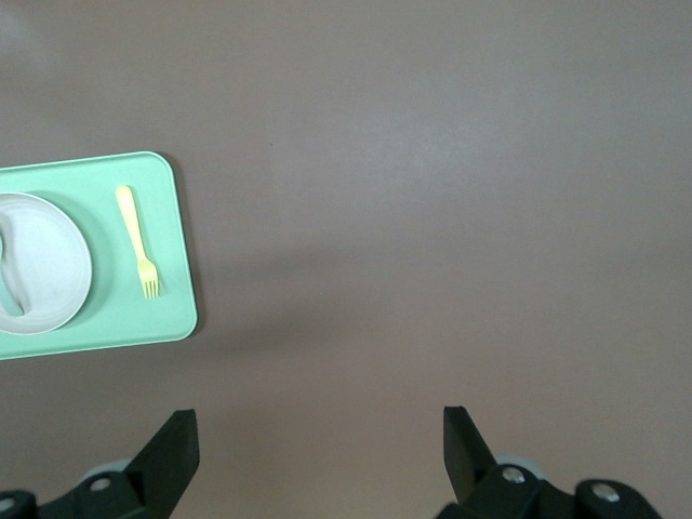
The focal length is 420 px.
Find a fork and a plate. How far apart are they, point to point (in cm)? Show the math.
Fork: at (138, 239), depth ≈ 57.9 cm
Plate: at (43, 265), depth ≈ 58.4 cm
Difference across the image ≈ 14.3 cm
Depth difference = 58.4 - 57.9 = 0.5 cm
Distance = √(difference across the image² + depth difference²) = √(14.3² + 0.5²) = 14.3 cm
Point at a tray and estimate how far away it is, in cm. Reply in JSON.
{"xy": [174, 293], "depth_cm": 59.3}
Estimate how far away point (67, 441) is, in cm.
62.7
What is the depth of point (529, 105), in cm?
55.7
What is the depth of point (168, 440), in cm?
12.5
